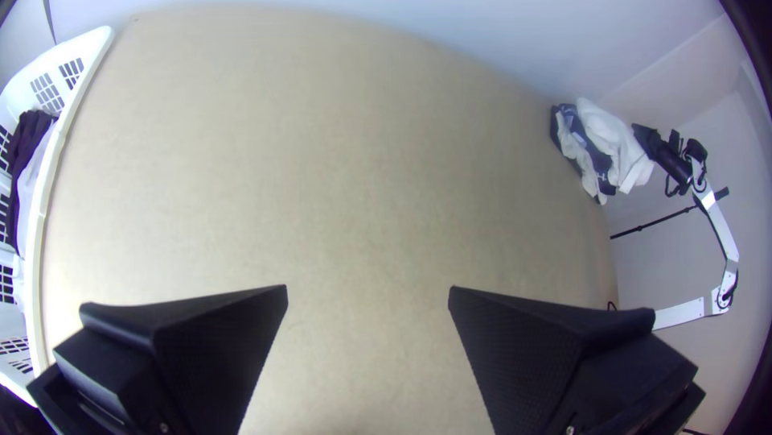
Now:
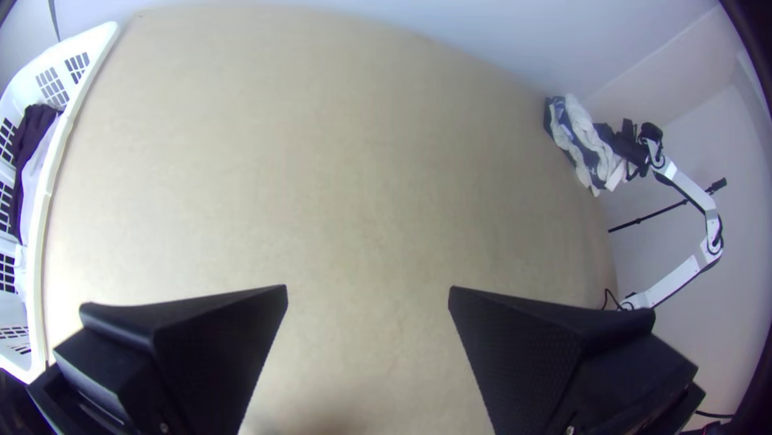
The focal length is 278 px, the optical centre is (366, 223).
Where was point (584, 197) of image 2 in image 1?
[588, 206]
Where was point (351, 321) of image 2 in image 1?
[352, 328]
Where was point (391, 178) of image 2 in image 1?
[394, 183]
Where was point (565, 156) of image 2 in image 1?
[571, 165]
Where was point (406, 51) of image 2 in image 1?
[411, 54]
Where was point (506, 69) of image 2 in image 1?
[510, 73]
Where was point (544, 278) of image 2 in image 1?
[544, 285]
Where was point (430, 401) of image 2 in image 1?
[429, 408]
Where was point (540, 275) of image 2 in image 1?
[541, 282]
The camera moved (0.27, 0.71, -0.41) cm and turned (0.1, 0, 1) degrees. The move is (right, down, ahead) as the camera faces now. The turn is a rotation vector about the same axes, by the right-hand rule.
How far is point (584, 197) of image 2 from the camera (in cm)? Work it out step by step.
In image 1: (588, 206)
Lens distortion: too large to triangulate
Estimated depth ≈ 58.2 cm
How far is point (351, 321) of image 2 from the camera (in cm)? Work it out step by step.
In image 1: (352, 328)
Lens distortion: small
With the camera's turn undone = (352, 328) rotated by (-0.1, 0, -1) degrees = (354, 329)
Shift in y = 329 - 321 = 8 px, too small to triangulate
Estimated depth ≈ 26.9 cm
